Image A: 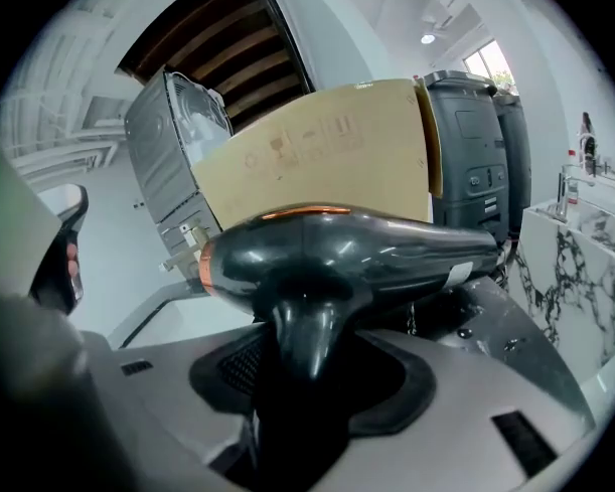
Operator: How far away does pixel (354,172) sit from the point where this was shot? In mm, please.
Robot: 263 mm
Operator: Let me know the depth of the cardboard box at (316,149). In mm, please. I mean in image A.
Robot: 247 mm
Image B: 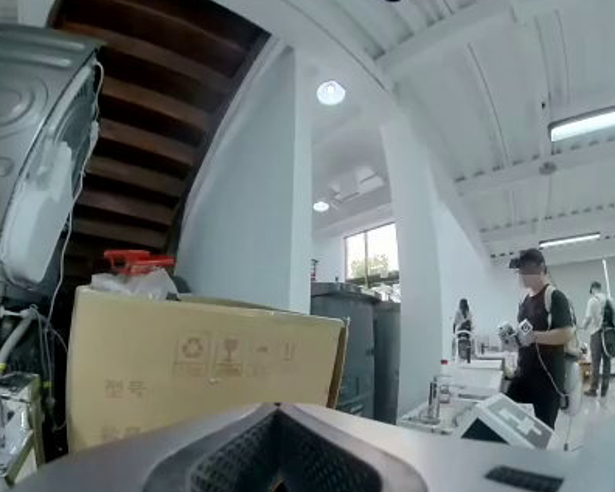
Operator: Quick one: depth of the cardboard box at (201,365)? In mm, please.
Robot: 300 mm
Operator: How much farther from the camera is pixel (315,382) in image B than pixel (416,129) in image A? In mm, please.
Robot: 253 mm
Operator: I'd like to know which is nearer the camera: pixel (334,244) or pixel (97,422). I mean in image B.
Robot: Pixel (97,422)
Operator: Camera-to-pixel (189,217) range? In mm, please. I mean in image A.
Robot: 677 mm
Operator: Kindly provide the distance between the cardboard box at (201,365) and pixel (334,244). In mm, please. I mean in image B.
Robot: 6420 mm
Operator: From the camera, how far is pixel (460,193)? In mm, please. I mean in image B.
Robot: 2858 mm
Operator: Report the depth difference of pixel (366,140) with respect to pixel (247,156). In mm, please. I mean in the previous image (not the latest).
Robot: -36 mm
